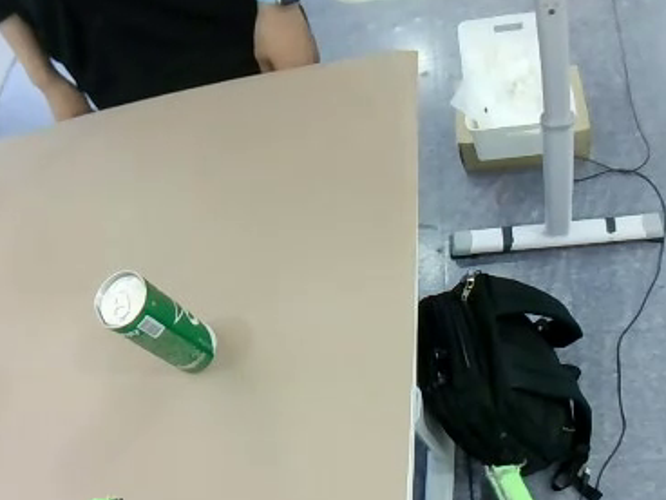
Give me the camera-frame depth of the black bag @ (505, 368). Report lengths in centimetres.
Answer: 105.7 cm
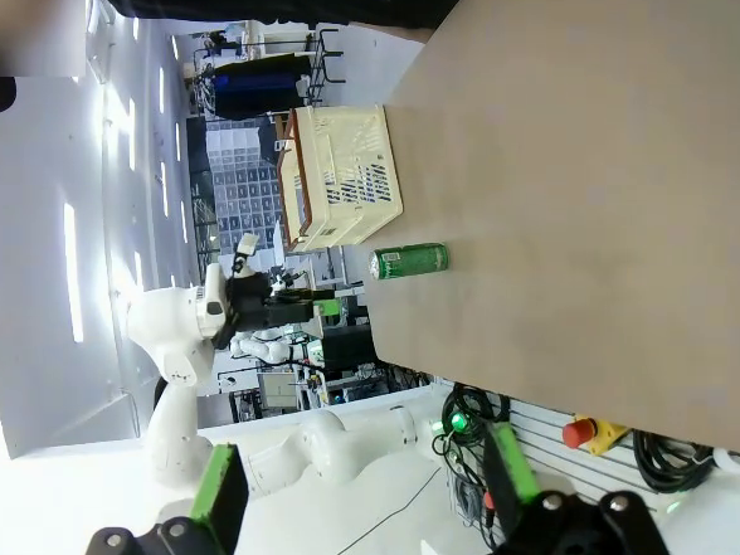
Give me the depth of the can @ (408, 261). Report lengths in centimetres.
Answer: 76.7 cm
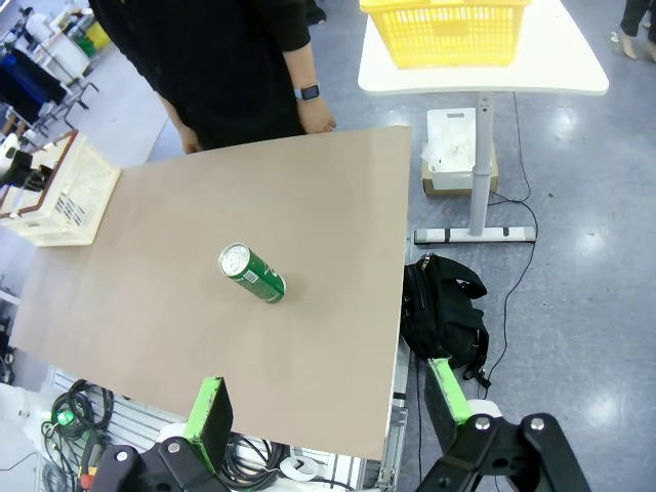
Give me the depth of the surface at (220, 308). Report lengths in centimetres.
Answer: 65.9 cm
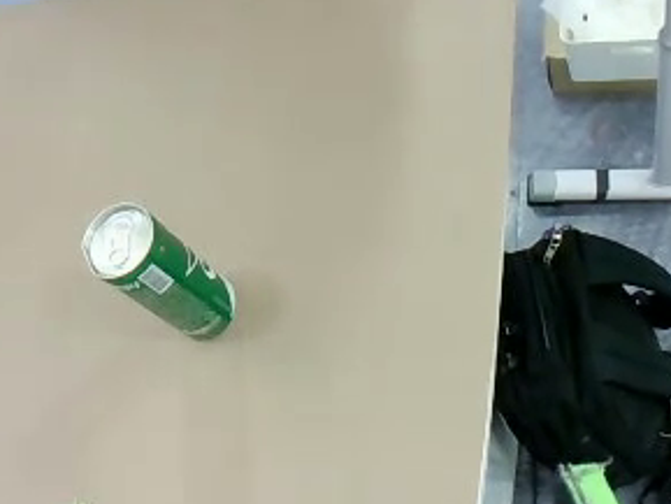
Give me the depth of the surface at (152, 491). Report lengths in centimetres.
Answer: 59.6 cm
